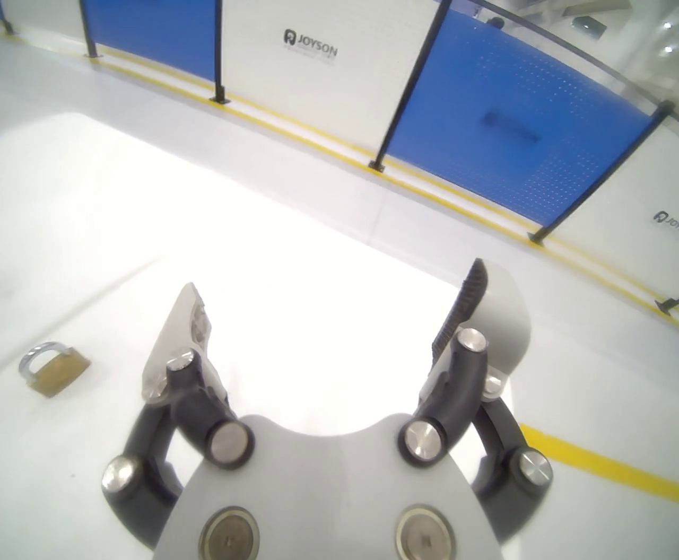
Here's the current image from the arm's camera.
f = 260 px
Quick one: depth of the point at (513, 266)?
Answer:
The point at (513, 266) sits about 177.2 centimeters away.
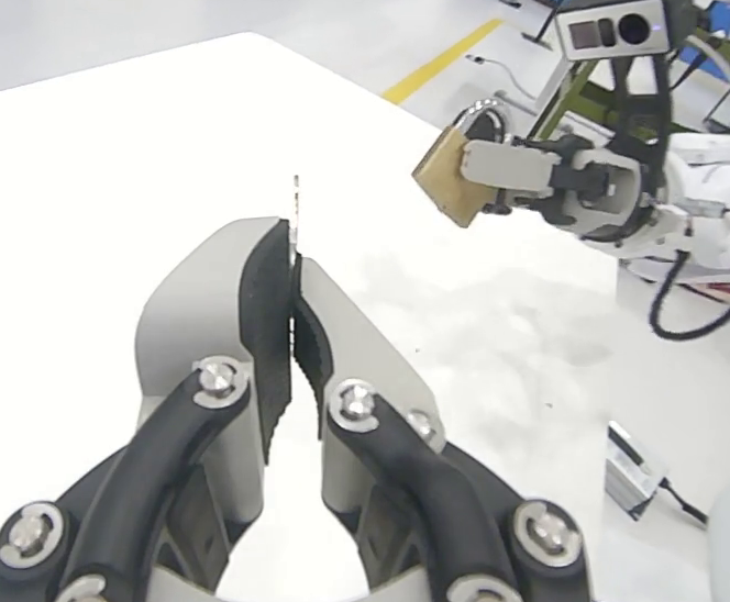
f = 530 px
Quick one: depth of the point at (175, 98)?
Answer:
The point at (175, 98) sits about 53.5 centimeters away.
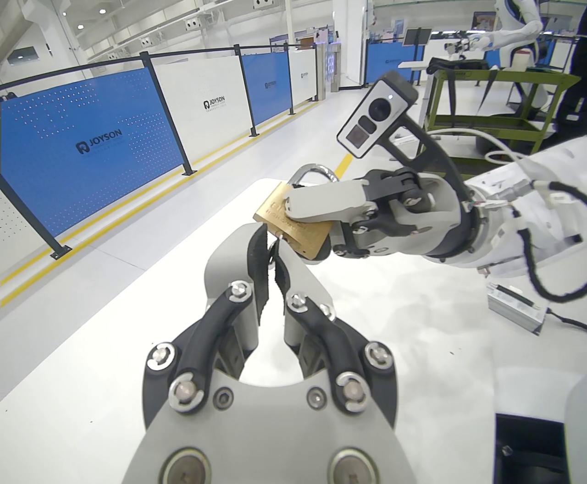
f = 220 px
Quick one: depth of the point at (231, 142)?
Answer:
The point at (231, 142) sits about 327.3 centimeters away.
